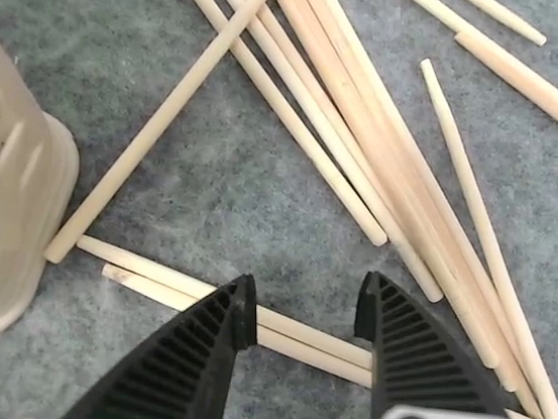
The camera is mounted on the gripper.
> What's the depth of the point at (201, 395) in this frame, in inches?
3.3 inches.
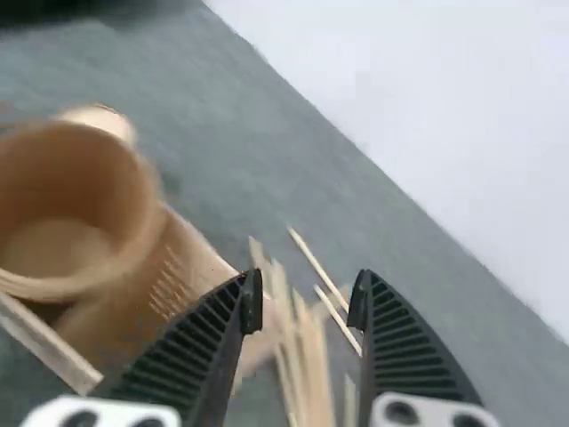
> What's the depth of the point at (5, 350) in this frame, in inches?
11.0 inches.
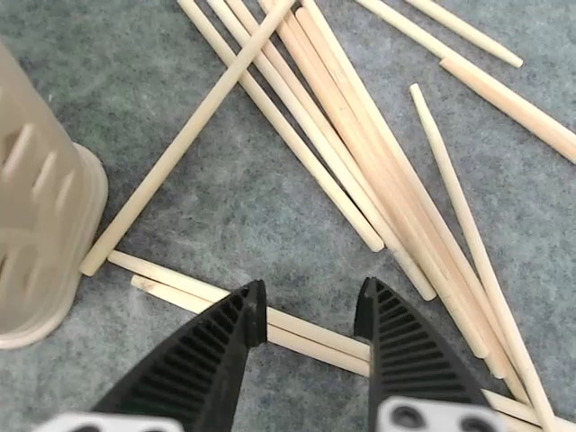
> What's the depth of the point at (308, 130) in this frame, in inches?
6.7 inches.
